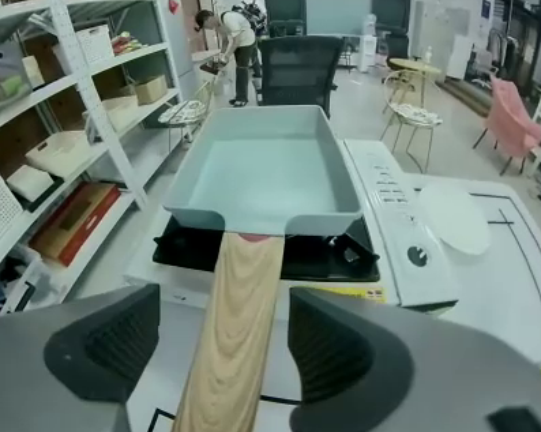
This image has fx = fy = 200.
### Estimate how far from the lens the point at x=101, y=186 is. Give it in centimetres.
Approximately 110.0 cm.

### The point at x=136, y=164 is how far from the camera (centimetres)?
Approximately 142.0 cm.

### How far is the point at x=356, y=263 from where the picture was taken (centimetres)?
Approximately 18.7 cm.

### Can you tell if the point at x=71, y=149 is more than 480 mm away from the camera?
Yes.

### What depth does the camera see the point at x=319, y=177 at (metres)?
Approximately 0.233 m.

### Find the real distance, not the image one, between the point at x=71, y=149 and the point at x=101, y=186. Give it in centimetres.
Approximately 52.8 cm.

